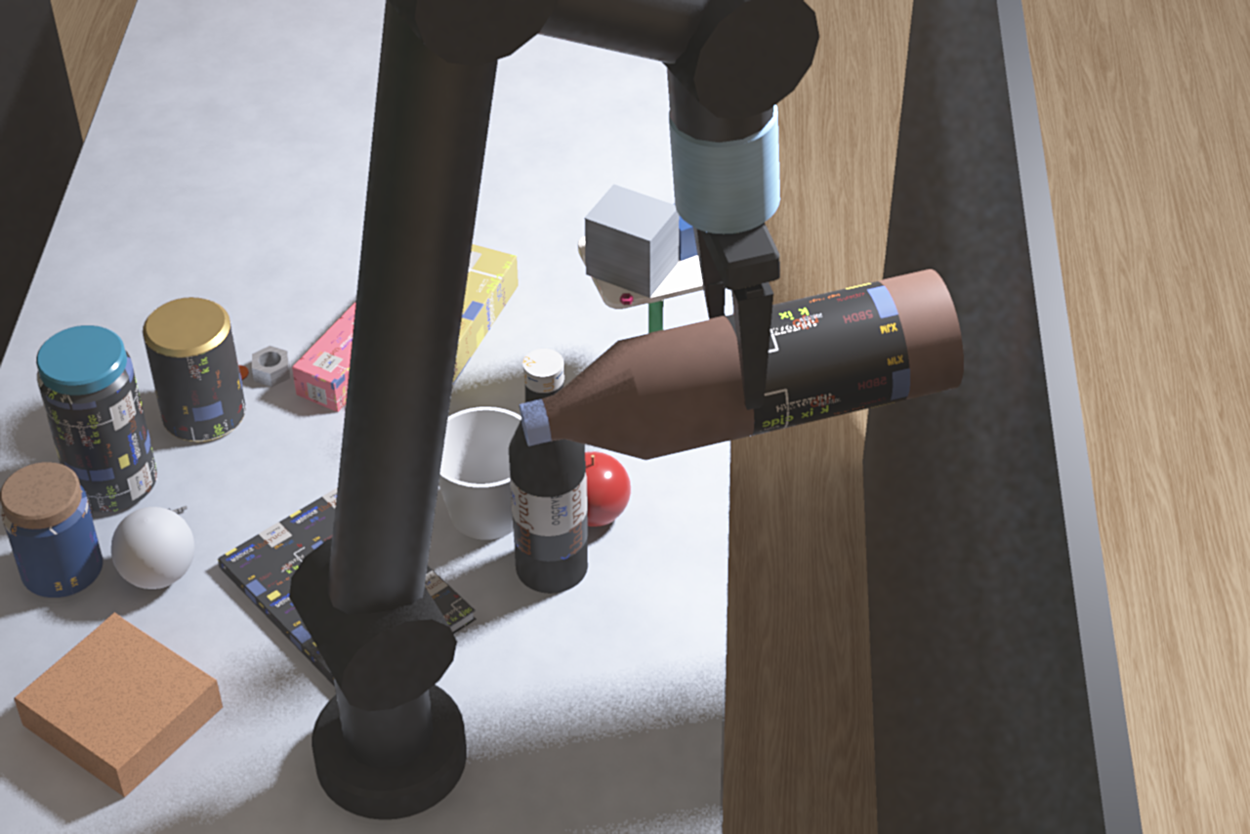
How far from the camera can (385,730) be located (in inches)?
59.93

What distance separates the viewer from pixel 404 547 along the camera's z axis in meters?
1.399

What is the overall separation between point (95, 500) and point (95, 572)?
75mm

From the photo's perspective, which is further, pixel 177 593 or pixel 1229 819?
pixel 1229 819

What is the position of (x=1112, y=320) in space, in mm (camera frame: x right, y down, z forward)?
(741, -146, 3206)

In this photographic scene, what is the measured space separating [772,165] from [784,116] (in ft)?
7.388

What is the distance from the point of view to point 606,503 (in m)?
1.732

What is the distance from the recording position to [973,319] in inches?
70.92

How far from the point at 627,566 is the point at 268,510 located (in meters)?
0.310

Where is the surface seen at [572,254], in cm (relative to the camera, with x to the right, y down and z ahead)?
(-5.0, -15.5, 201.5)

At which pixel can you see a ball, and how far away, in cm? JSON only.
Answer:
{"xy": [152, 548], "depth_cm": 167.7}

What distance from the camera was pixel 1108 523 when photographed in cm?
291.3

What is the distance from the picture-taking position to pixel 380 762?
154.8cm

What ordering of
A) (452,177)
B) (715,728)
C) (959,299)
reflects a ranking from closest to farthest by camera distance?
(452,177) < (715,728) < (959,299)

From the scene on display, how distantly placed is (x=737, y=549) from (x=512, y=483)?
1.261 metres

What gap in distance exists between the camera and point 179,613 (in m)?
1.704

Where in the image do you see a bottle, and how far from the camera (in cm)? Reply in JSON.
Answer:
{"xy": [548, 493], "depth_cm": 163.3}

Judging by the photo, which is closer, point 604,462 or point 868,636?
point 604,462

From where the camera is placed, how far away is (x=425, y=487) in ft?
4.505
